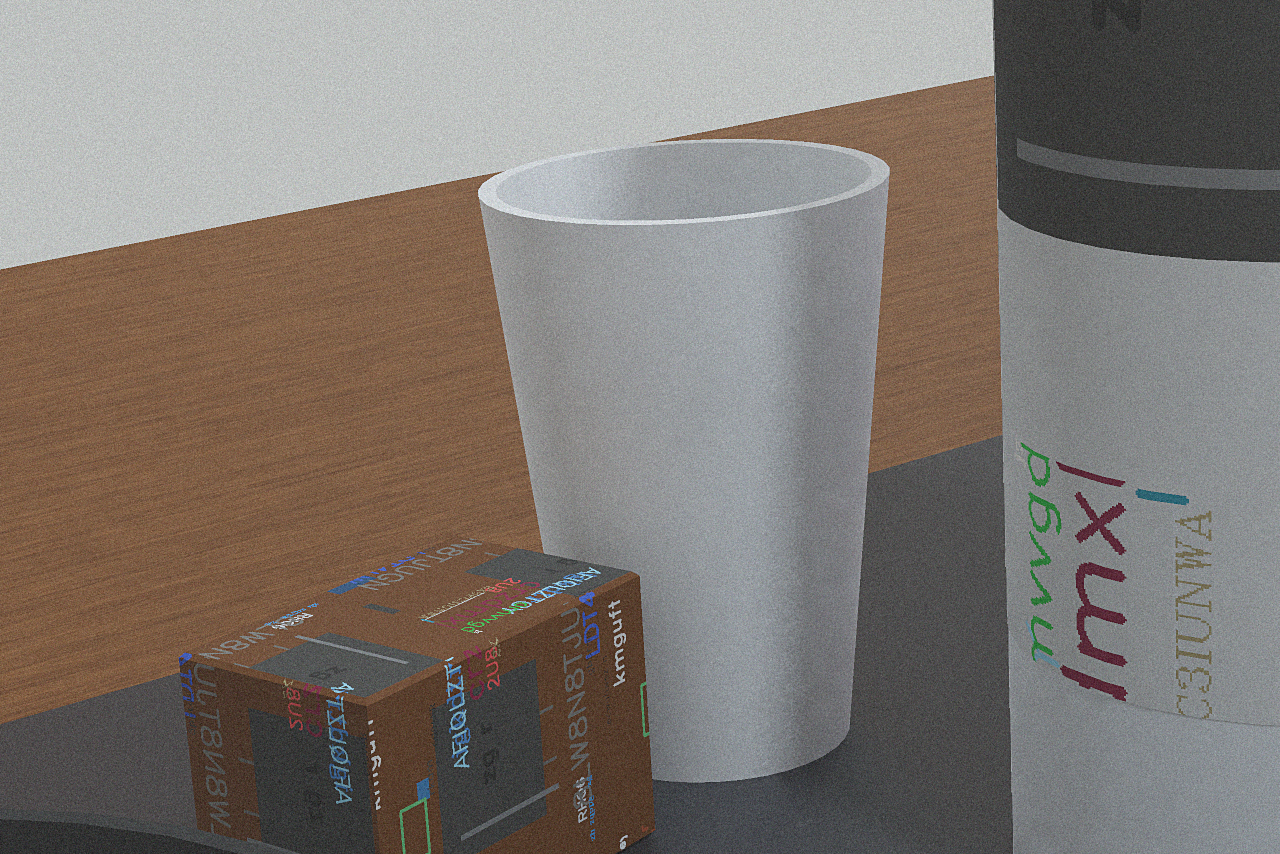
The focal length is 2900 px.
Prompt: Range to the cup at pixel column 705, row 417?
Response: It's about 462 millimeters away.

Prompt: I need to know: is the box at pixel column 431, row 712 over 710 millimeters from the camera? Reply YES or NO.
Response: NO

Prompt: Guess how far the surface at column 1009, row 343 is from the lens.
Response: Roughly 417 millimeters from the viewpoint.

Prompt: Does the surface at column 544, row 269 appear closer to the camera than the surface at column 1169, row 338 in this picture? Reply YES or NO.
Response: NO

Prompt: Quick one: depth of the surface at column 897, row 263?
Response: Estimated at 4598 millimeters.

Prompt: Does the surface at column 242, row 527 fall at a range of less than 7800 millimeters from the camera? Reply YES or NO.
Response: YES

